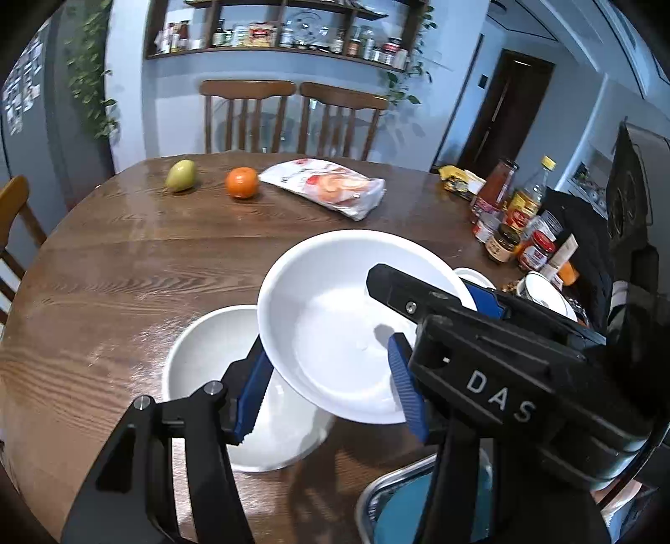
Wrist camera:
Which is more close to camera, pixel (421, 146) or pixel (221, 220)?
Pixel (221, 220).
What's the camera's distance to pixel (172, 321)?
Roughly 24.7 centimetres.
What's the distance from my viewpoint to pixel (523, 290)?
Roughly 34.9 centimetres.
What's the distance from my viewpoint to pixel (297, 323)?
Roughly 15.2 centimetres.
